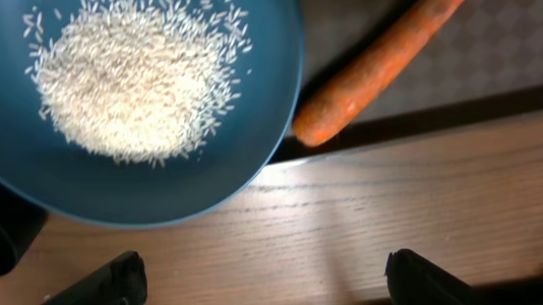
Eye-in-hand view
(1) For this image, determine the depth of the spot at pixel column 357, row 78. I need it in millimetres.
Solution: It's 190 millimetres away.
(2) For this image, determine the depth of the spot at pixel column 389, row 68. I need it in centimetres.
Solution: Around 18.7 centimetres.
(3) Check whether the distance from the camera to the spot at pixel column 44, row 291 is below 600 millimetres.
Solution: Yes
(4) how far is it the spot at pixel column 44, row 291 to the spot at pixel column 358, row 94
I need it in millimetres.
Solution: My estimate is 310 millimetres.
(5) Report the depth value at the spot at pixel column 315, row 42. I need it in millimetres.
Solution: Roughly 201 millimetres from the viewpoint.
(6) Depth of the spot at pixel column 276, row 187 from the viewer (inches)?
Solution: Around 9.5 inches.
